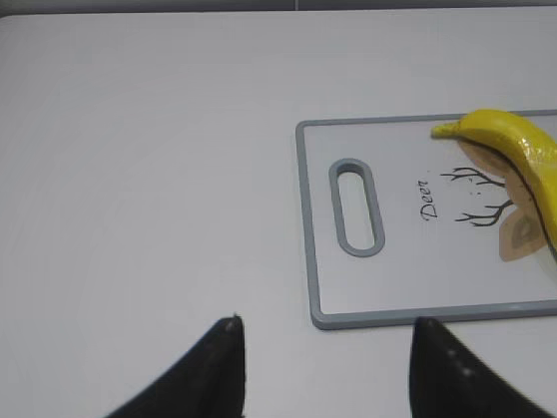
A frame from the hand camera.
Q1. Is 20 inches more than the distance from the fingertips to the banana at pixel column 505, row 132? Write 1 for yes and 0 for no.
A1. 1

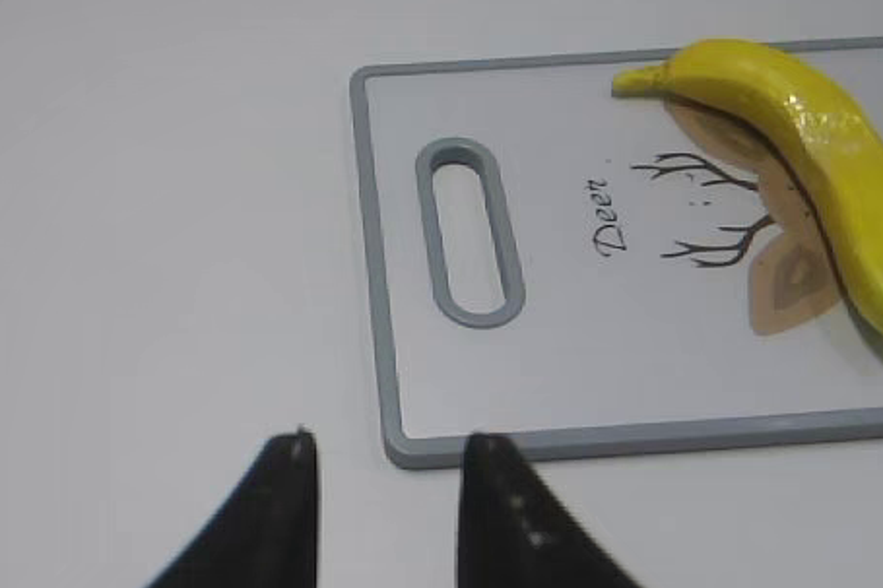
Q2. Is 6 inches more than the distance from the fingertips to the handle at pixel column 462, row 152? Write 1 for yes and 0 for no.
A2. 0

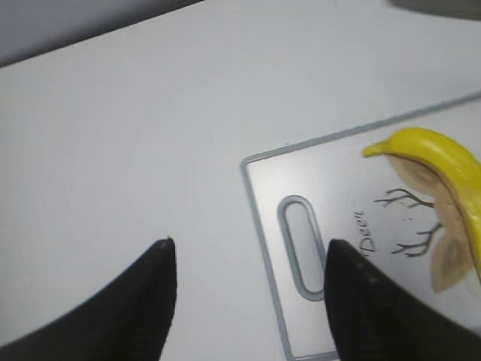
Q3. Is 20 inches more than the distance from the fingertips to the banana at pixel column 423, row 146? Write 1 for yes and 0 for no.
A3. 1

